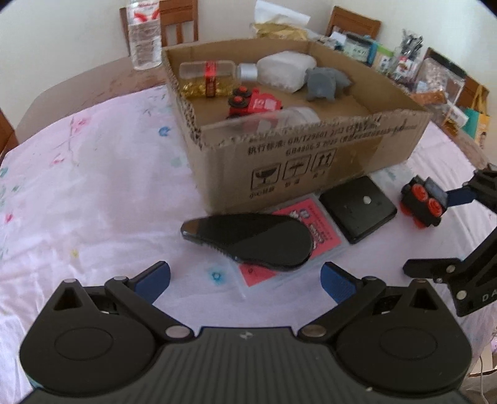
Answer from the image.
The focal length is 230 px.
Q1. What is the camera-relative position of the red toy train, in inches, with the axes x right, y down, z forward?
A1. (0.2, -3.7, 7.7)

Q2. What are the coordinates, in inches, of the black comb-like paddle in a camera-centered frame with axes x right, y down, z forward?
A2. (0.2, 0.7, 5.8)

